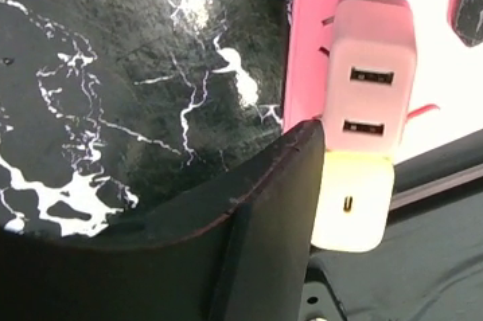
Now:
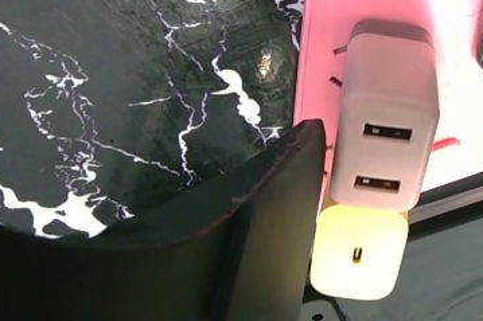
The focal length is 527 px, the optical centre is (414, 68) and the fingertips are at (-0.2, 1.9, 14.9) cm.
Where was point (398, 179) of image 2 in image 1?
[383, 122]
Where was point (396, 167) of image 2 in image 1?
[380, 110]
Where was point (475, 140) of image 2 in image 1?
[452, 107]
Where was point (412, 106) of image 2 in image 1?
[393, 52]
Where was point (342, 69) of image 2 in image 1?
[330, 38]
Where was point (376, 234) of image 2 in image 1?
[364, 180]
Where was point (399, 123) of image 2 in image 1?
[382, 68]
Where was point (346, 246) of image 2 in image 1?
[338, 195]
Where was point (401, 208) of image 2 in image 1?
[386, 152]
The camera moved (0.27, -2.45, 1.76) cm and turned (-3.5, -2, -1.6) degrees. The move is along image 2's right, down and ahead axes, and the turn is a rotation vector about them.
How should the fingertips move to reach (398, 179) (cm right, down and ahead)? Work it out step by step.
Same point in image 1: (383, 122)
Lens distortion: small
Corrected for the turn = (383, 122) rotated by (3.5, 2, 1.6) degrees = (400, 89)
Parallax in y = 89 - 179 = -90 px
Pixels from centre = 89 - 68 = 21 px
Depth = (focal length * move down - pixels from centre * move ahead) / parallax = (527 * (-2.45) - 21 * 1.76) / (-90) = (-1291.15 - 36.96) / (-90) = -1328.11 / (-90) = 14.8 cm
Right of the camera = (x - centre x) * depth / focal length = (398 - 414) * 14.8 / 527 = -0.4 cm
Down from the camera = (y - centre y) * depth / focal length = (179 - 68) * 14.8 / 527 = 3.1 cm
From the fingertips = (right, down, depth) - fingertips = (-0.4, 3.1, 14.8) - (-0.2, 1.9, 14.9) = (-0.2, 1.2, -0.1) cm
Between the fingers? yes
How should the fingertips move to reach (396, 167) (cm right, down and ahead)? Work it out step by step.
Same point in image 1: (380, 110)
Lens distortion: small
Corrected for the turn = (380, 110) rotated by (3.5, 2, 1.6) degrees = (398, 77)
Parallax in y = 77 - 167 = -90 px
Pixels from centre = 77 - 68 = 9 px
Depth = (focal length * move down - pixels from centre * move ahead) / parallax = (527 * (-2.45) - 9 * 1.76) / (-90) = (-1291.15 - 15.84) / (-90) = -1306.99 / (-90) = 14.5 cm
Right of the camera = (x - centre x) * depth / focal length = (396 - 414) * 14.5 / 527 = -0.5 cm
Down from the camera = (y - centre y) * depth / focal length = (167 - 68) * 14.5 / 527 = 2.7 cm
From the fingertips = (right, down, depth) - fingertips = (-0.5, 2.7, 14.5) - (-0.2, 1.9, 14.9) = (-0.3, 0.8, -0.4) cm
Between the fingers? yes
